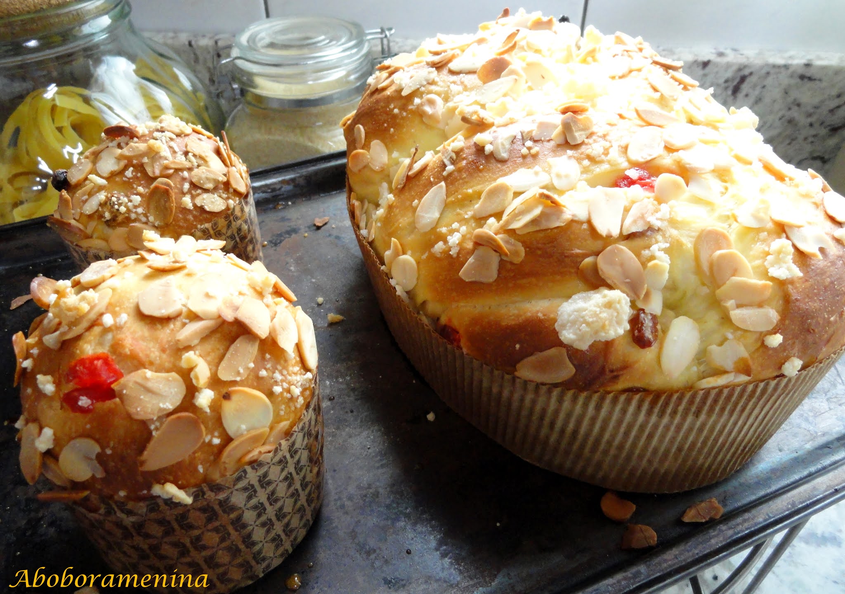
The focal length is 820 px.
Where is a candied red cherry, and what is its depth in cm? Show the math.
Location: (94, 371)
Endpoints: (65, 375), (119, 369)
Size in the image = √((119 − 65)² + (375 − 369)²) = 54 px
True size ≈ 1.3 cm
Distance = focal length × true size / size in the image = 820 × 1.3 / 54 = 19.7 cm
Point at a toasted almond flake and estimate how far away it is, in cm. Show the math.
Location: (149, 393)
Endpoints: (116, 394), (184, 392)
Size in the image = √((184 − 116)² + (394 − 392)²) = 68 px
True size ≈ 1.7 cm
Distance = focal length × true size / size in the image = 820 × 1.7 / 68 = 20.5 cm
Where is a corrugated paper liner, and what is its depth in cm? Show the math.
Location: (216, 229)
Endpoints: (73, 256), (257, 227)
Size in the image = √((257 − 73)² + (256 − 227)²) = 186 px
True size ≈ 6.7 cm
Distance = focal length × true size / size in the image = 820 × 6.7 / 186 = 29.5 cm
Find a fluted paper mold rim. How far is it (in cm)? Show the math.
Location: (600, 416)
Endpoints: (390, 331), (762, 446)
Size in the image = √((762 − 390)² + (446 − 331)²) = 389 px
True size ≈ 11.7 cm
Distance = focal length × true size / size in the image = 820 × 11.7 / 389 = 24.7 cm
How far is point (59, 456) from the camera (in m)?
0.203
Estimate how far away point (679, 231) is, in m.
0.226
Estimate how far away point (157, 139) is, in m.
0.288
